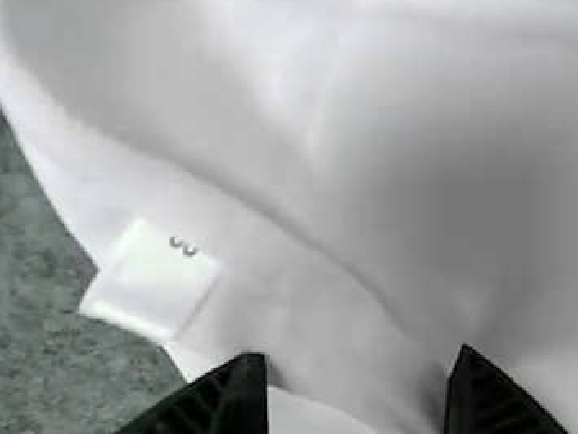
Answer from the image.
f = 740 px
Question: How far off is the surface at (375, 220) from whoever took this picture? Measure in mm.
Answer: Approximately 122 mm.

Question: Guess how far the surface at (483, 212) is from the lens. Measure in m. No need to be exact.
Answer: Estimated at 0.12 m.

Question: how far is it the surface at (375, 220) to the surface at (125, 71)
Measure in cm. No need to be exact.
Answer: Approximately 5 cm.

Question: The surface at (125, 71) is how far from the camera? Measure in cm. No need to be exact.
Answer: Depth: 11 cm.

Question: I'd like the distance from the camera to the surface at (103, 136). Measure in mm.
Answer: Its depth is about 111 mm.

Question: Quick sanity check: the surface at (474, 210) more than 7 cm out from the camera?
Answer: yes

